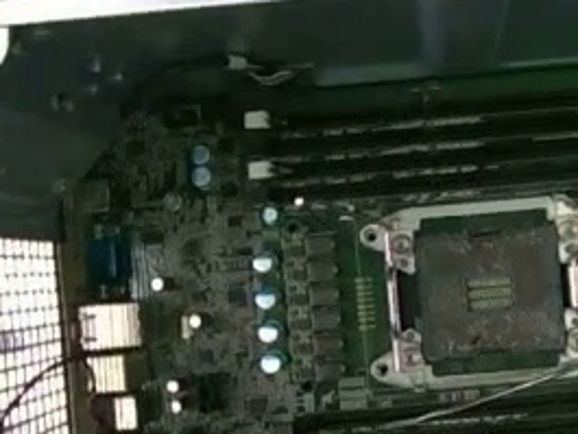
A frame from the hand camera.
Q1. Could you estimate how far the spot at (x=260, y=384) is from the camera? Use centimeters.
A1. 36.6 cm from the camera.

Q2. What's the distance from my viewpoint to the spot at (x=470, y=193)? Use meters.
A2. It's 0.355 m away.

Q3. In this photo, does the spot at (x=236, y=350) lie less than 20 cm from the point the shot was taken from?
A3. No.

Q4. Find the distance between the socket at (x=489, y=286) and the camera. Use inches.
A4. Roughly 13.8 in from the viewpoint.

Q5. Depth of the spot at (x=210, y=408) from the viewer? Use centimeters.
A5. Estimated at 36.4 cm.

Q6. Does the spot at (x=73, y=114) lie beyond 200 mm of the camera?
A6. Yes.

